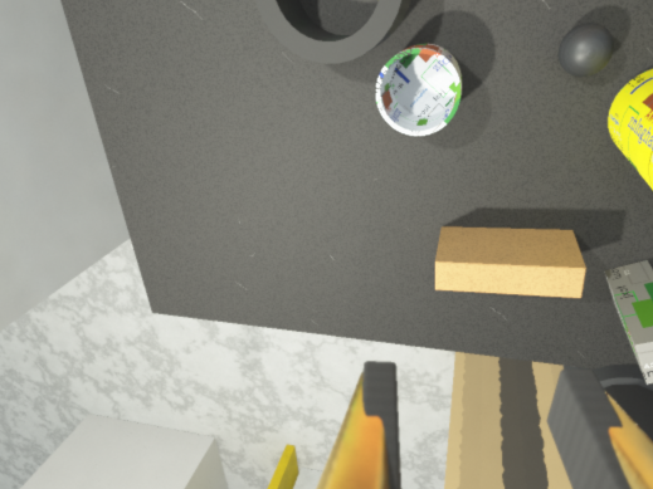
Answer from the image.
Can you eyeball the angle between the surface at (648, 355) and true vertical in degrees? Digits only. 90
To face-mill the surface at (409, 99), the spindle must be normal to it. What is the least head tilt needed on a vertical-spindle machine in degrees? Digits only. 0
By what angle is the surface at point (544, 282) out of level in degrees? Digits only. 0
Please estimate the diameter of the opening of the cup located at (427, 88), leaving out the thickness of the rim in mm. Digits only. 54
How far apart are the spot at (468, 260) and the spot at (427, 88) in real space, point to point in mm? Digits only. 139
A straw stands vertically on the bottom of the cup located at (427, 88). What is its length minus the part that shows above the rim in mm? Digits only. 42
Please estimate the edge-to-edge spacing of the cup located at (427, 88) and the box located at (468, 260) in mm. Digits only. 96
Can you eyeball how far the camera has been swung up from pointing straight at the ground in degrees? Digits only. 33
